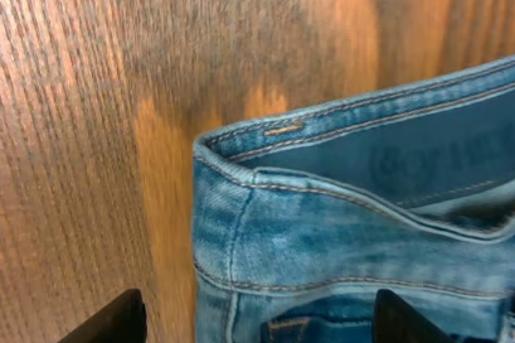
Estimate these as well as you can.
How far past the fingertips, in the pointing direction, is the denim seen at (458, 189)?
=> Approximately 47mm
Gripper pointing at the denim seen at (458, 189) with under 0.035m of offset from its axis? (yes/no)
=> No
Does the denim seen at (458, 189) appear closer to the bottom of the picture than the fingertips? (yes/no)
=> No
